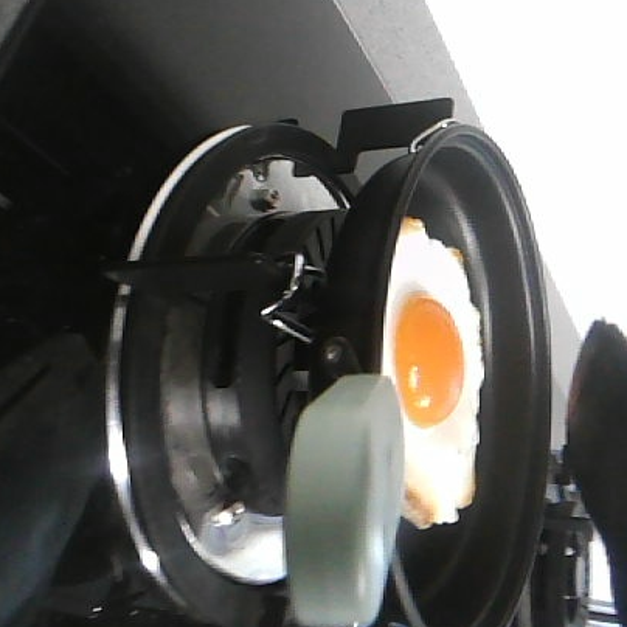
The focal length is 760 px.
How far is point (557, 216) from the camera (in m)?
0.670
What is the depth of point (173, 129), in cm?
25.7
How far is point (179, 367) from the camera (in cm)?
23.1
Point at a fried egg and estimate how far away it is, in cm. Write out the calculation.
Position in the image: (432, 349)
Edge pixels: (432, 239), (432, 523)
Size in pixels = 523 - 239 = 284 px
Physical size ≈ 9.1 cm
Distance from the camera = focal length * physical size / size in pixels = 760 * 9.1 / 284 = 24.4 cm
